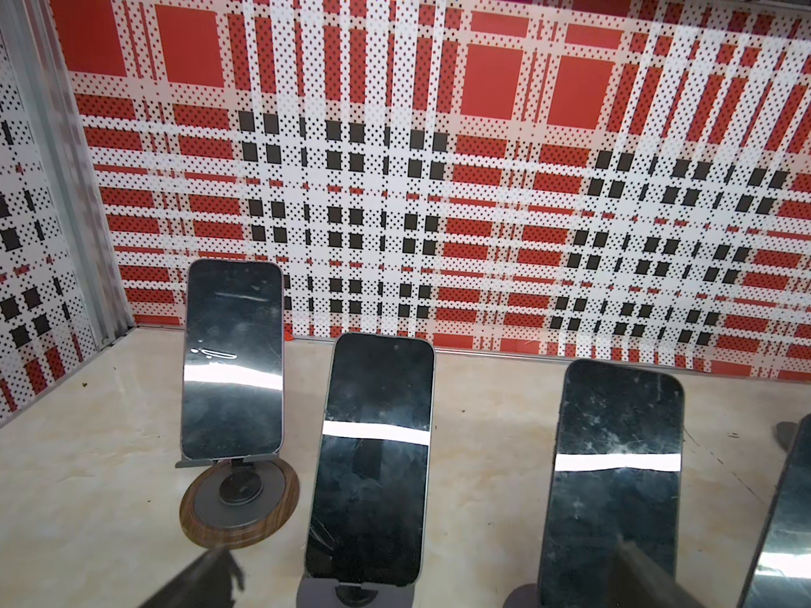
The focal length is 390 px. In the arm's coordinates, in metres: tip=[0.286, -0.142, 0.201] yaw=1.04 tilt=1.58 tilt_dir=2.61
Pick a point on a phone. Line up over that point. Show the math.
Phone: at (367, 454)
Going straight down, the gripper lands: below the image
Offset right in the image ≈ -0.021 m
Offset up in the image ≈ 0.135 m
Image right, in the arm's axes = (cos(yaw), sin(yaw)) = (cos(1.04), sin(1.04)) = (0.506, 0.862)
Image up, in the arm's axes = (-sin(yaw), cos(yaw)) = (-0.862, 0.506)
Move = offset right × image right + offset up × image up = -0.021 × (0.506, 0.862) + 0.135 × (-0.862, 0.506) = (-0.127, 0.050) m
Goal = tip + move = (0.286, -0.142) + (-0.127, 0.050) = (0.159, -0.092) m
Distance to move = √((-0.127)² + 0.050²) = 0.136 m
Lined up to begin with (within 0.02 m)? 0.136 ≥ 0.02, so no
